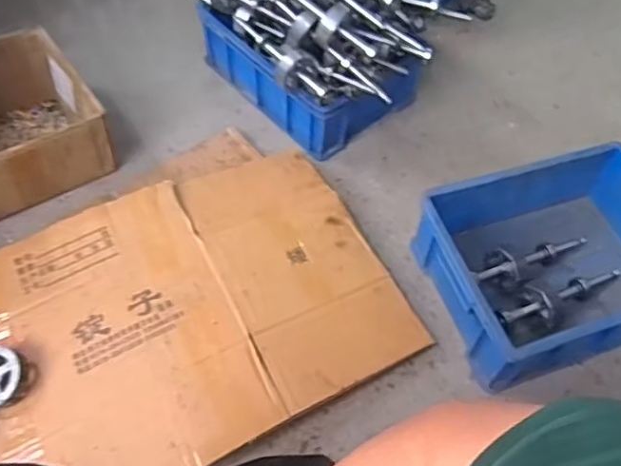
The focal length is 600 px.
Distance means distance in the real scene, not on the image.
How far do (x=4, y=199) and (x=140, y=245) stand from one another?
0.274 m

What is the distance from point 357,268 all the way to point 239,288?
0.635 ft

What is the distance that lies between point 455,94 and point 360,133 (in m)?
0.229

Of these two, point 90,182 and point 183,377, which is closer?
point 183,377

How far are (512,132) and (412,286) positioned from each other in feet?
1.277

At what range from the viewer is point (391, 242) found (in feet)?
3.514

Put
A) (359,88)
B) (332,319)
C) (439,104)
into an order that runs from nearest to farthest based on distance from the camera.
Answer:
(332,319) → (359,88) → (439,104)

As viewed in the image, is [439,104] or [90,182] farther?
[439,104]

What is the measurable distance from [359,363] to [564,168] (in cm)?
49.4

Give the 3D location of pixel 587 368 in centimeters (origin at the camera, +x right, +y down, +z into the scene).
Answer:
(43.8, 21.1, 95.7)

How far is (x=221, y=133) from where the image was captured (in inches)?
47.54

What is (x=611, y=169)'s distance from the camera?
1.042m

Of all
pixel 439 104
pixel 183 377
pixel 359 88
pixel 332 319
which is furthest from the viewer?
pixel 439 104

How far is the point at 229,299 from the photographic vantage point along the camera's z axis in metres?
0.920

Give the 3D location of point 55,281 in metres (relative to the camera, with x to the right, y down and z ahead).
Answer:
(-0.386, 0.071, 0.942)

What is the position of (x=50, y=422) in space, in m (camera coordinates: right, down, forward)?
(-0.341, 0.247, 0.835)

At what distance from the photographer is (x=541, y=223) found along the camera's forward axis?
3.481 ft

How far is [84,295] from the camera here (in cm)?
93.0

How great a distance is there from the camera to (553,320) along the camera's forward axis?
3.076 feet

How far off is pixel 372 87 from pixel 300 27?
0.162 m

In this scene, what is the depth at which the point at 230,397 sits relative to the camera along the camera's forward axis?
842mm

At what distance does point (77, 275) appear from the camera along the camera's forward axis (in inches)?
37.23

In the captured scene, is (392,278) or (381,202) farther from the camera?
(381,202)
